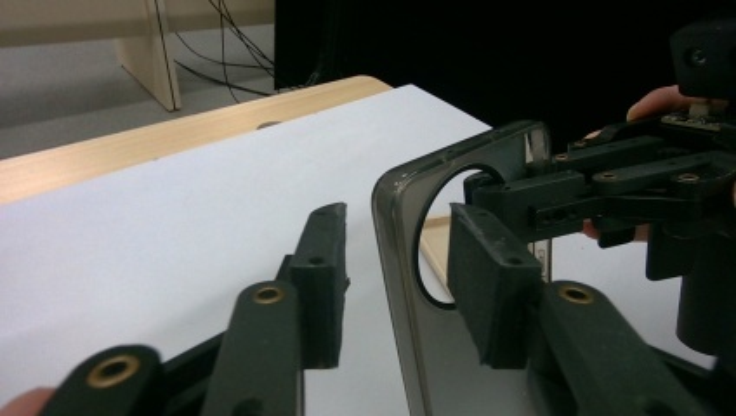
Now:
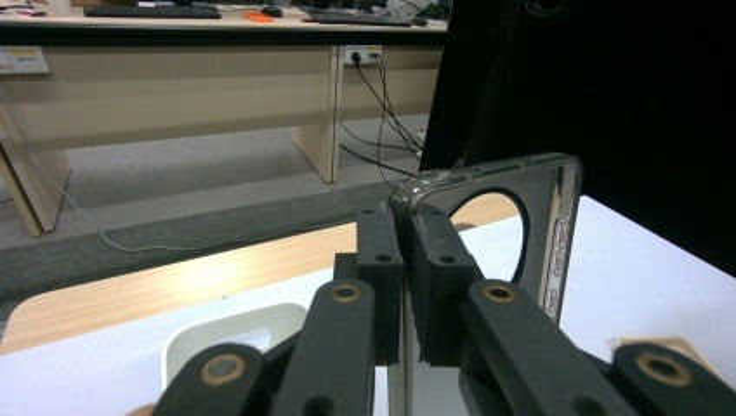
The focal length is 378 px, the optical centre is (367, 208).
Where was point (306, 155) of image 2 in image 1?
[139, 79]
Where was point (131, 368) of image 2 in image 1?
out of view
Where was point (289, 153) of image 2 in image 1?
[116, 78]
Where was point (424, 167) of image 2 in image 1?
[278, 84]
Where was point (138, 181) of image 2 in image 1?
out of view
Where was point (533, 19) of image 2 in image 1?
out of view
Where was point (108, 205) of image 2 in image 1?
out of view
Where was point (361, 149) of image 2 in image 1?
[210, 71]
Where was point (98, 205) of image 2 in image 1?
out of view
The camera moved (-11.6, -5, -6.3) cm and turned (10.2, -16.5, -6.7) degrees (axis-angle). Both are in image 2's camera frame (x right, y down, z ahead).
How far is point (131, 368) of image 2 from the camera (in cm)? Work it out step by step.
Same point in image 1: out of view, so can't triangulate
Depth ≈ 32.5 cm
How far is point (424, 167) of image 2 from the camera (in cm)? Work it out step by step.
Same point in image 1: (278, 84)
Lens distortion: small
Corrected for the turn = (278, 84) rotated by (-10.2, 16.5, 6.7) degrees = (400, 154)
Disparity in x = 400 − 424 = -24 px
Pixels from centre = 400 − 367 = 33 px
Depth = (focal length × move right − pixels from centre × move ahead) / disparity = (378 × (-11.6) − 33 × (-6.3)) / (-24) = (-4384.8 − (-207.9)) / (-24) = -4176.9 / (-24) = 174.0 cm
